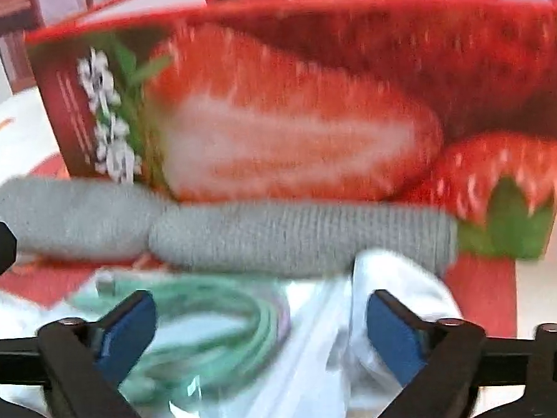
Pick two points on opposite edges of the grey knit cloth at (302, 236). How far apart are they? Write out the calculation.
True size ≈ 3.5 cm
Opposite edges: (301, 276), (303, 203)
Apparent size = √((303 - 301)² + (276 - 203)²) = 73 px
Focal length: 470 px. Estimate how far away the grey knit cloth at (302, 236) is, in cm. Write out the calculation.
Distance = focal length · true size / apparent size = 470 · 3.5 / 73 = 22.5 cm
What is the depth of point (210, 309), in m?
0.21
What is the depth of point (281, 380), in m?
0.15
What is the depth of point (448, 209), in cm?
21.5
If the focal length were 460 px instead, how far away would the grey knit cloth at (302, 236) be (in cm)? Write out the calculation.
Distance = focal length · true size / apparent size = 460 · 3.5 / 73 = 22.1 cm
